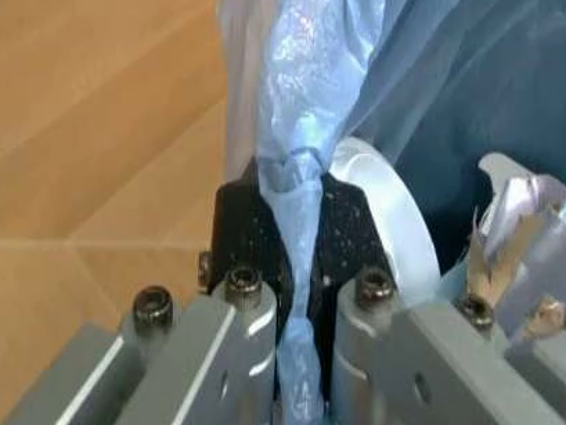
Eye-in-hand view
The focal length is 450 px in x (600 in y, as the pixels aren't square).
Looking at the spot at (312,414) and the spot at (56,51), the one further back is the spot at (56,51).
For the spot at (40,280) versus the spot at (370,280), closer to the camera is the spot at (370,280).
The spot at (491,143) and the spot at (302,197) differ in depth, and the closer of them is the spot at (302,197).
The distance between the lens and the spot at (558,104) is 19.7 cm.
